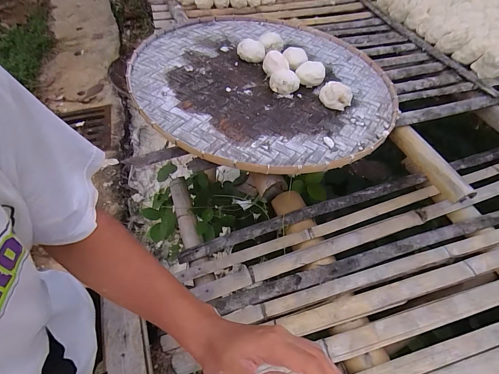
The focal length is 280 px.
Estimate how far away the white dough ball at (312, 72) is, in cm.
81.3
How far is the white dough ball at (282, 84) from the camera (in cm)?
77.8
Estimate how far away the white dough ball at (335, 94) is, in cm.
75.3
